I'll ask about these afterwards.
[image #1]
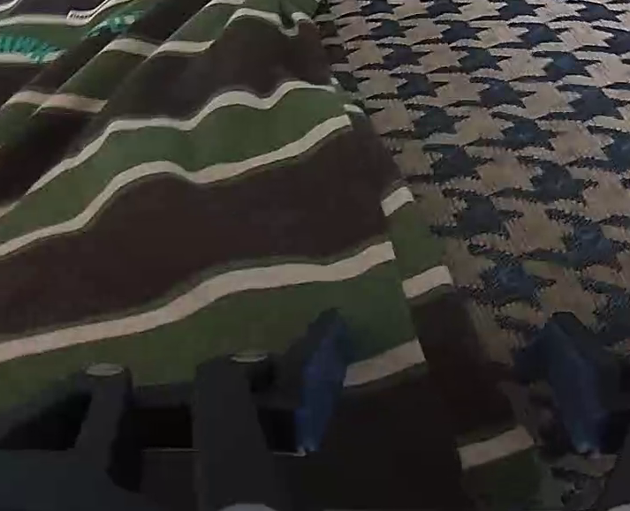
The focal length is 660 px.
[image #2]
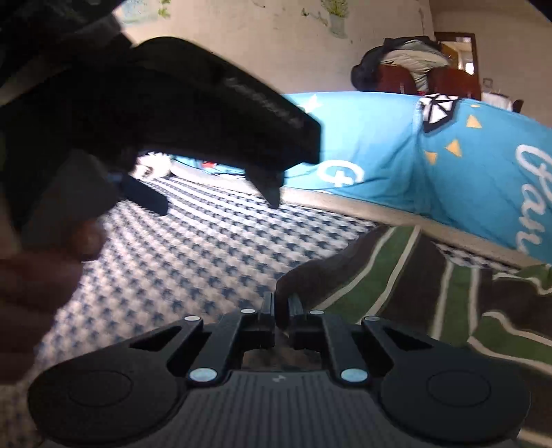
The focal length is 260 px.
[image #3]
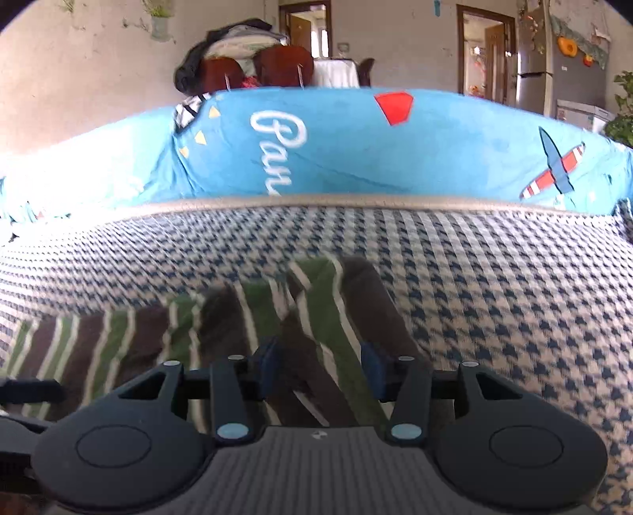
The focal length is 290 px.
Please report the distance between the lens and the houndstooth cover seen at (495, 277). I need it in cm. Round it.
26 centimetres.
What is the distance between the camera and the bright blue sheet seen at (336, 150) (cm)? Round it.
40 centimetres.
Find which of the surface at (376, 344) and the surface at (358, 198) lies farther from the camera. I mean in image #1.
The surface at (358, 198).
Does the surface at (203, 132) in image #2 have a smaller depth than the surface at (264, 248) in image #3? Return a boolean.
True
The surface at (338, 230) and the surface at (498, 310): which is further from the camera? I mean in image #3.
The surface at (338, 230).
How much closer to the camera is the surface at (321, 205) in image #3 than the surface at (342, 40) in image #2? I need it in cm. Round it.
87 centimetres.
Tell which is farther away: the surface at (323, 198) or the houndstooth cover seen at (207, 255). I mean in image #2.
The surface at (323, 198).
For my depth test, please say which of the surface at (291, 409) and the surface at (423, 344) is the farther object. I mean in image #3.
The surface at (423, 344).
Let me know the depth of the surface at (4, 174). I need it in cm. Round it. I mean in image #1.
27 centimetres.
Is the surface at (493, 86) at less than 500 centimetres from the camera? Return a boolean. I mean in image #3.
True
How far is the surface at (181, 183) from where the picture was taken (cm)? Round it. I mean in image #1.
22 centimetres.
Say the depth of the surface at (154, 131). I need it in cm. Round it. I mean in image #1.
25 centimetres.
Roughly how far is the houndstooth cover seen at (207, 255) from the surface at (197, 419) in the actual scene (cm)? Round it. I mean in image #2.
23 centimetres.
